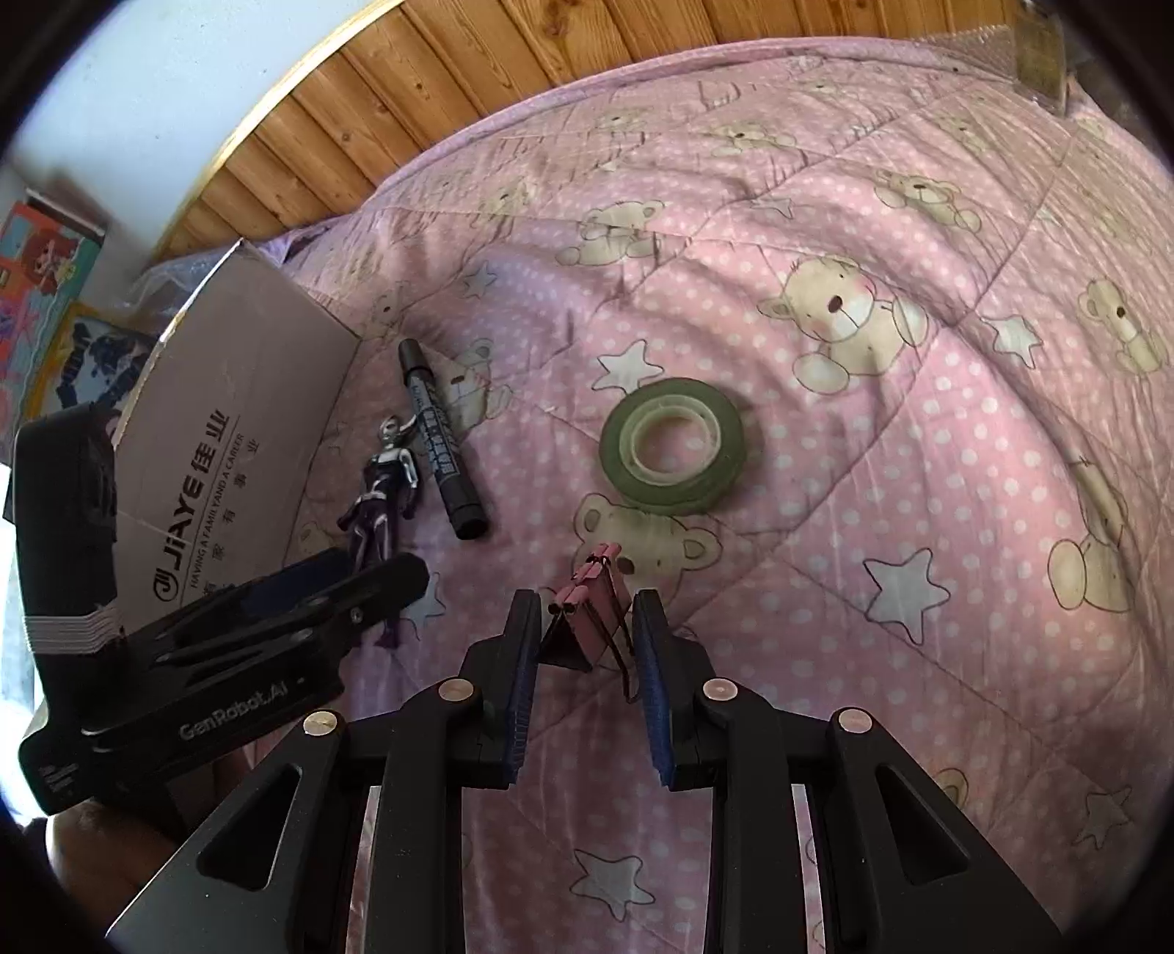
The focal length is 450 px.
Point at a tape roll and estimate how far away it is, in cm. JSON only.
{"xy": [674, 398], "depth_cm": 15.5}
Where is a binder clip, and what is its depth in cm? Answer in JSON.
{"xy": [588, 610], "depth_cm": 11.0}
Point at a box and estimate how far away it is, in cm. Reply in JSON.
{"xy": [221, 425], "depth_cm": 18.6}
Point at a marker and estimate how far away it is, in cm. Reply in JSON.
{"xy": [467, 514], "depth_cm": 16.8}
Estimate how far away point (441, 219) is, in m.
0.320
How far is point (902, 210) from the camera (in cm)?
14.6
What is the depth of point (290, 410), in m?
0.232
